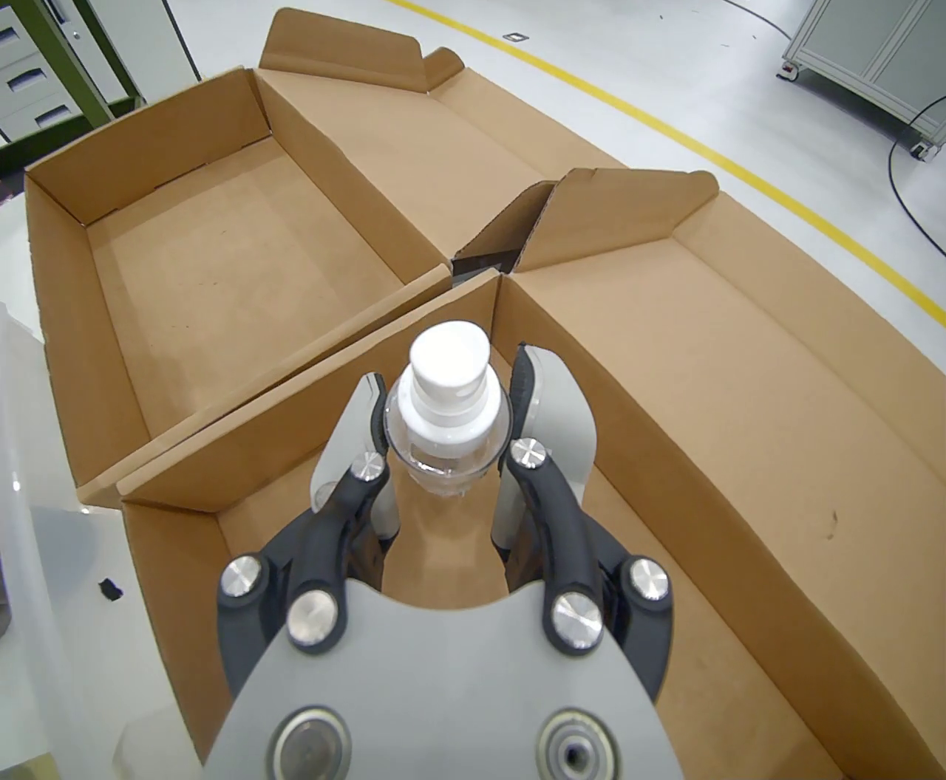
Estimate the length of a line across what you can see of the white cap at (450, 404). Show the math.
True span ≈ 3.6 cm
Edges: (431, 327), (464, 455)
Apparent span = sqrt((464 - 431)^2 + (455 - 327)^2) = 132 px
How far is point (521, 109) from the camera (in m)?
0.388
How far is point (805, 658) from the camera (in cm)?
13.8
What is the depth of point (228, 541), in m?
0.199
